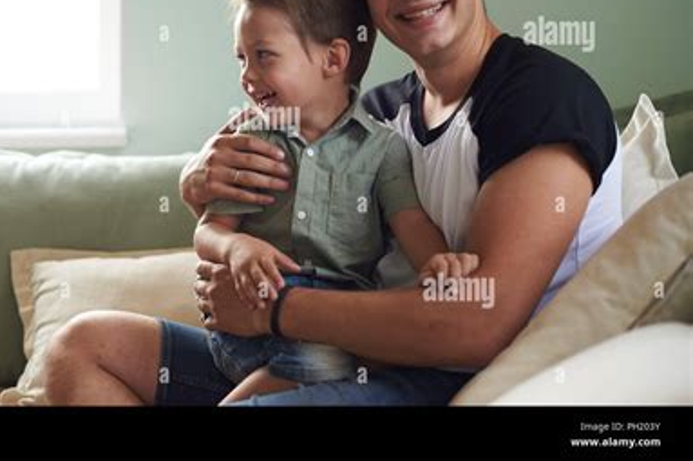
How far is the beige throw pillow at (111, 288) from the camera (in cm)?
155.2
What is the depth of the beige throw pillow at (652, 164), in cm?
132.1
